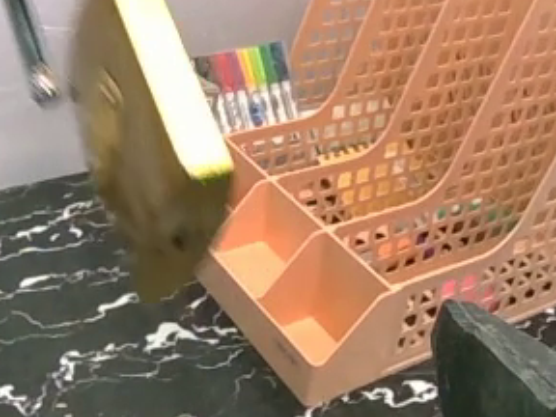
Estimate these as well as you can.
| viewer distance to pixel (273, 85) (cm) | 83.7 |
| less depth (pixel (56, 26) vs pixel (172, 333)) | pixel (172, 333) |
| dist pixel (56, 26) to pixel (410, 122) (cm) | 35.0 |
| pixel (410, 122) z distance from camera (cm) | 76.9 |
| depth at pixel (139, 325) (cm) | 66.6 |
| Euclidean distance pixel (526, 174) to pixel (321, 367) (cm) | 28.8 |
